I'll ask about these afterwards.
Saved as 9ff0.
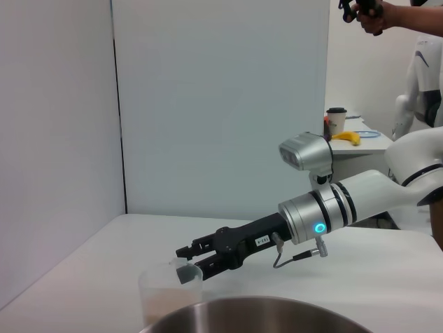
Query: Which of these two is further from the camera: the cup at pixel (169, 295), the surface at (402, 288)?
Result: surface at (402, 288)
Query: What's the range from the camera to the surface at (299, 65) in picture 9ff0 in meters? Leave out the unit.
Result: 0.782
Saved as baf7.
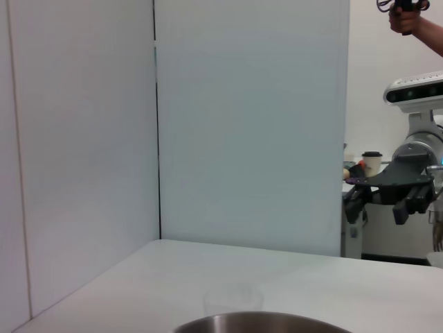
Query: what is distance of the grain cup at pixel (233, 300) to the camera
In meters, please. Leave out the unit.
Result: 0.662
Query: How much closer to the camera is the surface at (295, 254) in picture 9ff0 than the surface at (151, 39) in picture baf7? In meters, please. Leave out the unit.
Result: 0.223
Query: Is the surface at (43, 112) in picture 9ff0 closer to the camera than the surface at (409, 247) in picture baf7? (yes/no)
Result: yes
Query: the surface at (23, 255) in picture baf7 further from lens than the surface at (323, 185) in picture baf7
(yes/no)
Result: no
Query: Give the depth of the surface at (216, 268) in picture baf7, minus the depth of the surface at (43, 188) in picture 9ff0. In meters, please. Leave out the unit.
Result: 0.170
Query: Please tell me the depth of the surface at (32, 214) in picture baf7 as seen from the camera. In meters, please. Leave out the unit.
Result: 0.596
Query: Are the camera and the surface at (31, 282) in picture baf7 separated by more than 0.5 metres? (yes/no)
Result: yes
